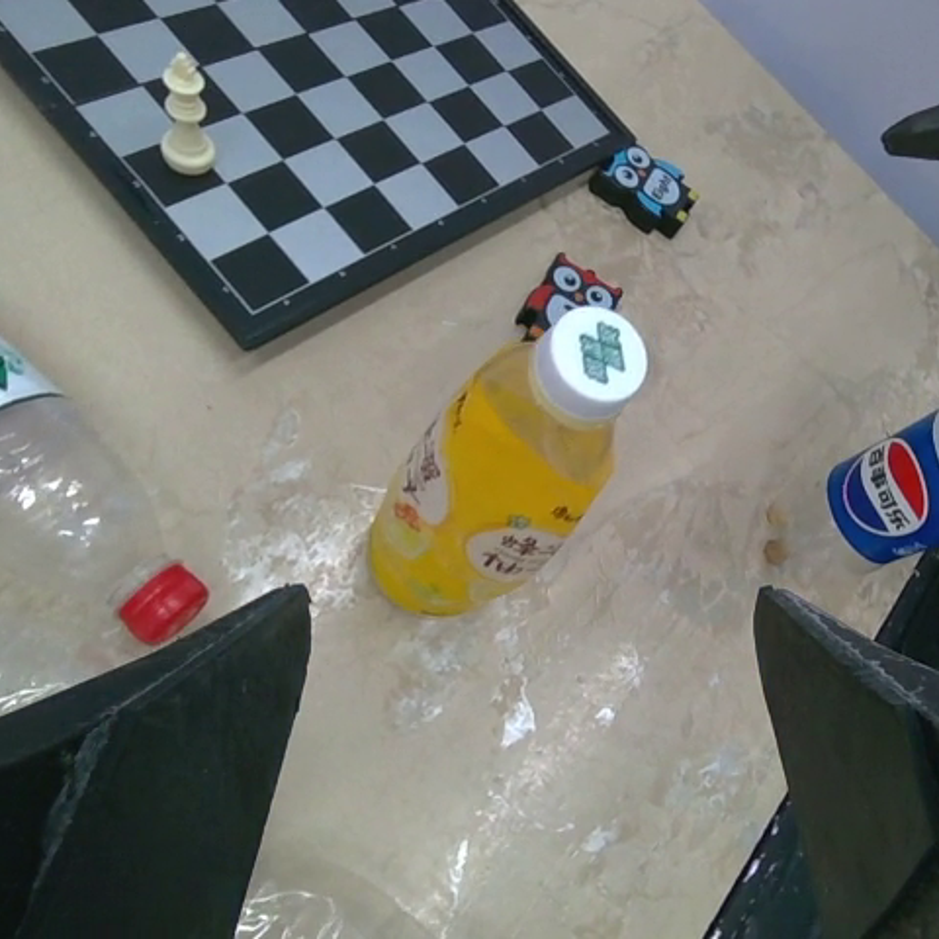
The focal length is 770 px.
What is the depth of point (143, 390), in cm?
36.7
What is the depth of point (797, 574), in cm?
47.8
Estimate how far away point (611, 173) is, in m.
0.52
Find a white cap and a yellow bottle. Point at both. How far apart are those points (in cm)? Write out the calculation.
White cap: pixel (591, 357), depth: about 20.4 cm
Yellow bottle: pixel (488, 497), depth: about 26.3 cm
Difference across the image: about 5.2 cm
Depth difference = 26.3 - 20.4 = 5.9 cm
Total distance = sqrt(difference across the image^2 + depth difference^2) = sqrt(5.2^2 + 5.9^2) = 7.9 cm
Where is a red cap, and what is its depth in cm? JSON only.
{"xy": [165, 605], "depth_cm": 30.0}
